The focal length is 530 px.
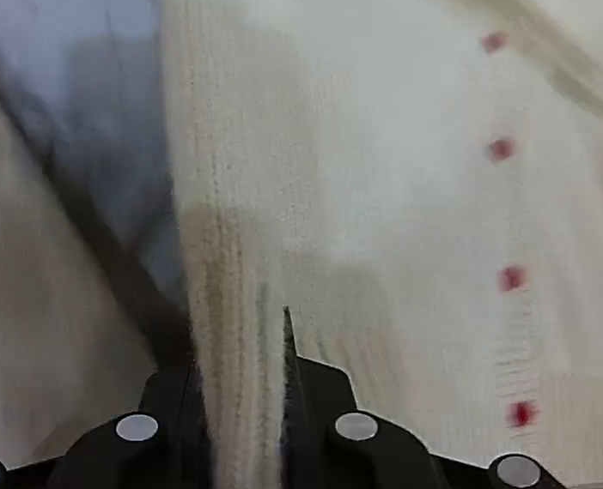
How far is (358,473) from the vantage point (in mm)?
78

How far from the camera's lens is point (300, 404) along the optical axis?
87 millimetres

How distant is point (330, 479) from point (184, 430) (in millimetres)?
25

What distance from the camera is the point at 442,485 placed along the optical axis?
0.239 ft

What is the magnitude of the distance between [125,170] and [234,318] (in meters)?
0.152

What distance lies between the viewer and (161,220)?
22.8cm

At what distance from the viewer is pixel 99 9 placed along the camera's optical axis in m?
0.213

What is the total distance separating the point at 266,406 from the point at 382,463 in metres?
0.021

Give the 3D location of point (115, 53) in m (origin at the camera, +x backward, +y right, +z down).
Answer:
(-0.217, -0.083, -0.086)

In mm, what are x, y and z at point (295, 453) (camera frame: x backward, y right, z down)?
(-80, 0, 33)

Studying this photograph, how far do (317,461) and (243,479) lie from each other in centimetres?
1.3

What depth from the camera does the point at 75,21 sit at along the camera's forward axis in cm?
20.7

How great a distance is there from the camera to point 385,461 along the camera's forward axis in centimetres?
7.7

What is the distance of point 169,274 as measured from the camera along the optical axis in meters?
0.232

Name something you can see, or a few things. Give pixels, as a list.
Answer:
- cream knit cardigan (386, 78)
